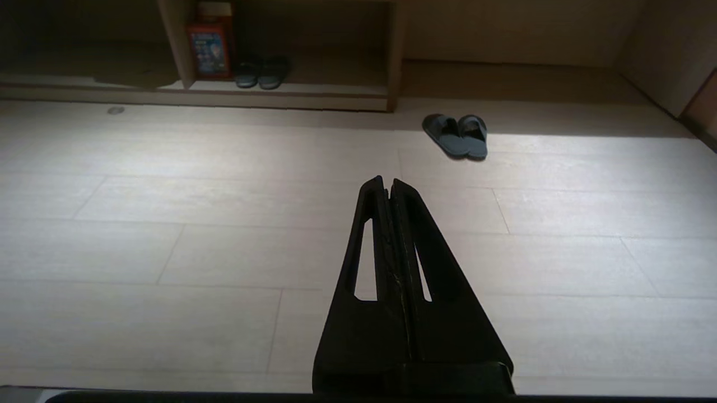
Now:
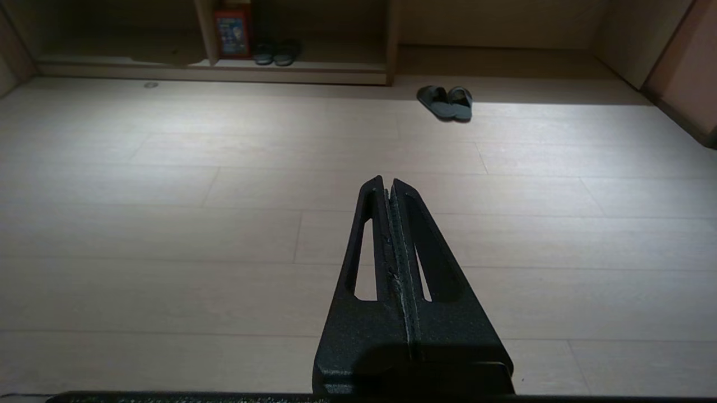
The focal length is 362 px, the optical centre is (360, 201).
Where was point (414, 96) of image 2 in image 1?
[420, 126]
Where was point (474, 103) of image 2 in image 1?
[489, 135]
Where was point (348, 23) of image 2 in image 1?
[345, 36]
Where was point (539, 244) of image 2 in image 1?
[579, 340]
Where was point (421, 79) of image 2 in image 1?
[428, 104]
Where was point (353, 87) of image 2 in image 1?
[349, 114]
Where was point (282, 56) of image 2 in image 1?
[268, 78]
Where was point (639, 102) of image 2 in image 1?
[679, 134]
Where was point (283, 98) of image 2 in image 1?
[268, 128]
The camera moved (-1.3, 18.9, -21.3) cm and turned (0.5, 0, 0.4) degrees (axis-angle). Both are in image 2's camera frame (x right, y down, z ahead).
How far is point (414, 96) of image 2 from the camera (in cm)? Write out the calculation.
In image 1: (420, 126)
Lens distortion: small
Corrected for the turn = (420, 126) rotated by (-0.5, 0, -0.4) degrees = (419, 129)
Parallax in y = 129 − 96 = 33 px
Pixels from centre = 129 − 201 = -72 px
Depth = (focal length × move down − pixels from centre × move ahead) / parallax = (362 × 18.9 − (-72) × (-21.3)) / 33 = (6841.8 − 1533.6) / 33 = 5308.2 / 33 = 160.9 cm
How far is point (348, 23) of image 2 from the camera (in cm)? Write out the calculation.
In image 1: (345, 36)
Lens distortion: small
Corrected for the turn = (345, 36) rotated by (-0.5, 0, -0.4) degrees = (344, 40)
Parallax in y = 40 − 23 = 17 px
Pixels from centre = 40 − 201 = -161 px
Depth = (focal length × move down − pixels from centre × move ahead) / parallax = (362 × 18.9 − (-161) × (-21.3)) / 17 = (6841.8 − 3429.3) / 17 = 3412.5 / 17 = 200.7 cm
